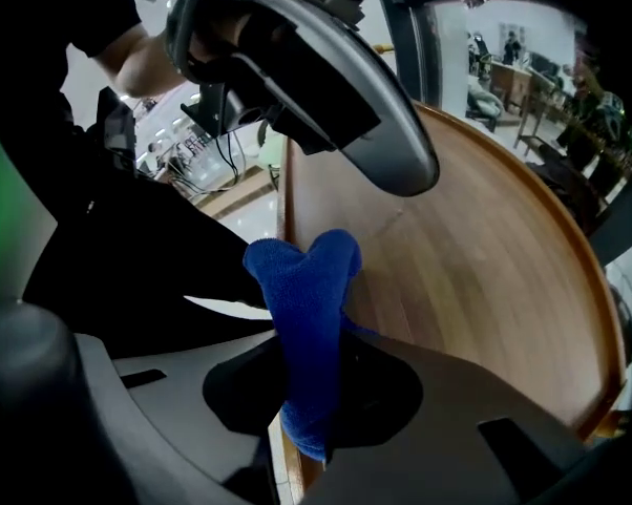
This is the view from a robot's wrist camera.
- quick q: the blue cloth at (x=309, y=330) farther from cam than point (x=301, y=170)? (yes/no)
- No.
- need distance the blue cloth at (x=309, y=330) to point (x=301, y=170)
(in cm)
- Around 25 centimetres.
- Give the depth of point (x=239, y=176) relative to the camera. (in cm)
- Around 163 centimetres.
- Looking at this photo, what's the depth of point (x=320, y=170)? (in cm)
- Around 23 centimetres.
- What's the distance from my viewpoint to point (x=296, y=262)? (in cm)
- Around 10 centimetres.
